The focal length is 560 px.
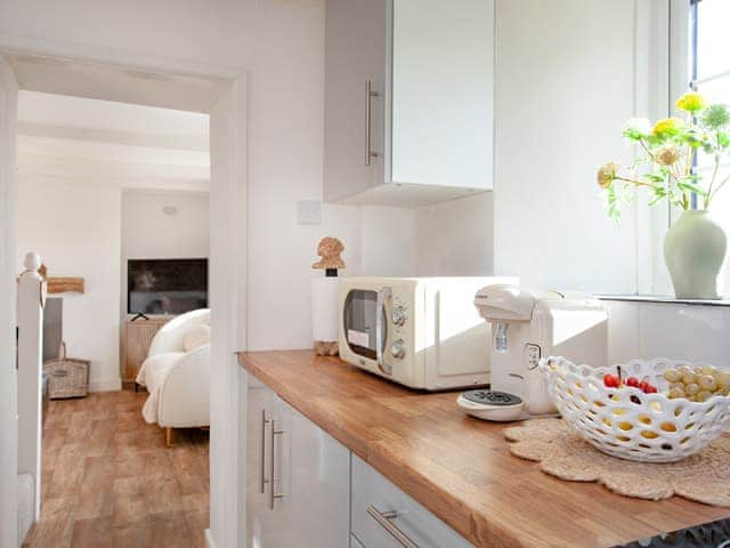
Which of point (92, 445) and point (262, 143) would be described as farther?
point (92, 445)

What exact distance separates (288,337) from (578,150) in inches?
48.0

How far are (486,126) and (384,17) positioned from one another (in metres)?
0.45

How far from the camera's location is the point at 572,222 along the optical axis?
6.18 feet

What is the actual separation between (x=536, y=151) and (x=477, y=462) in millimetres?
1239

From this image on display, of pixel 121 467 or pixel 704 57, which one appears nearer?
pixel 704 57

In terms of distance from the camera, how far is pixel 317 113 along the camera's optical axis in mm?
2137

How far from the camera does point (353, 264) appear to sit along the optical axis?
2191mm

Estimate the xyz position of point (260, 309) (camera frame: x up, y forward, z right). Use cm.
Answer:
(-13, 203, -38)

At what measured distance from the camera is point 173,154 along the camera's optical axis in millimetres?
5699

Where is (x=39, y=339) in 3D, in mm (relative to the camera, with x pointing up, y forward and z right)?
(-314, 2666, -1560)

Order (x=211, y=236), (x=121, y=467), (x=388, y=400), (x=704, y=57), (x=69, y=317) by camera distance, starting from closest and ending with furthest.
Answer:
(x=388, y=400) < (x=704, y=57) < (x=211, y=236) < (x=121, y=467) < (x=69, y=317)

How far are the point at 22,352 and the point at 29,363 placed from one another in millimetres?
69

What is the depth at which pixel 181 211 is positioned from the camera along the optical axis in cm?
689

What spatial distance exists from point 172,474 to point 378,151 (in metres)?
2.62

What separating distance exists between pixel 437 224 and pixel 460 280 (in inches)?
25.6

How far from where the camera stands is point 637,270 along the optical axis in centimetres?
194

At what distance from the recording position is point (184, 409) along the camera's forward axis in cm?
385

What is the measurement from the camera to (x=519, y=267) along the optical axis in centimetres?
180

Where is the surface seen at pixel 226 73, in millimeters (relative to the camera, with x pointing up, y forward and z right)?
(713, 1981, -494)

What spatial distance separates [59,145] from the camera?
5234 mm

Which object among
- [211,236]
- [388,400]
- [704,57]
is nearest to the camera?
[388,400]

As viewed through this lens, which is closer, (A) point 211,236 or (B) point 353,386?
(B) point 353,386
